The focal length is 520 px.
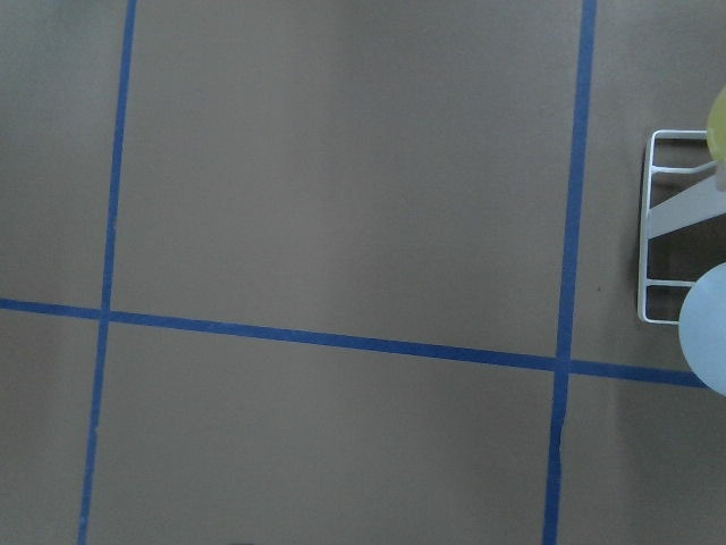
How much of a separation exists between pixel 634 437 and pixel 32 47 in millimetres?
635

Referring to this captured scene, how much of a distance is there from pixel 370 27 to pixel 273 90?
0.095 m

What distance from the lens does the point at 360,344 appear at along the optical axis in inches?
16.38

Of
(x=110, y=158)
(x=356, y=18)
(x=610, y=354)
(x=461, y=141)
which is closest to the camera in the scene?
(x=610, y=354)

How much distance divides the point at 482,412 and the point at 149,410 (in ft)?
0.941

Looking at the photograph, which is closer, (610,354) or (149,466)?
(610,354)

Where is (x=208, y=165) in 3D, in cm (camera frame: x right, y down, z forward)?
(-13.7, -9.2, 45.9)

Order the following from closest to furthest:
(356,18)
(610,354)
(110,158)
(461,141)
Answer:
1. (610,354)
2. (461,141)
3. (356,18)
4. (110,158)

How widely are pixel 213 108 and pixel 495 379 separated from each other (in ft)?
1.076

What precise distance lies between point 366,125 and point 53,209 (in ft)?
1.026

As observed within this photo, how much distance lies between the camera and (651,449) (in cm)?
36.0

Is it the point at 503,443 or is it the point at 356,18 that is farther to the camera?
the point at 356,18

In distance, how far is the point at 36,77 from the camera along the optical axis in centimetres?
51.2

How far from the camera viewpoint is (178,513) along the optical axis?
448 mm

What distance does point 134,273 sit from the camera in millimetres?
473

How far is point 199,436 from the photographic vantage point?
1.467ft

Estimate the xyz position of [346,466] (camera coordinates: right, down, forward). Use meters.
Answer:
(-0.014, 0.154, 0.413)

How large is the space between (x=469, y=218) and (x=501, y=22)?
15.3 cm

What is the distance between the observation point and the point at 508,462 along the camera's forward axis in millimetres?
383

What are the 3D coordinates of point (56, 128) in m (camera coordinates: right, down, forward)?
(-0.296, -0.136, 0.503)

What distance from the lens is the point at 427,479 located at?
0.397 m

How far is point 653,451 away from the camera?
36.0 centimetres

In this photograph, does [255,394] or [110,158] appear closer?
[255,394]
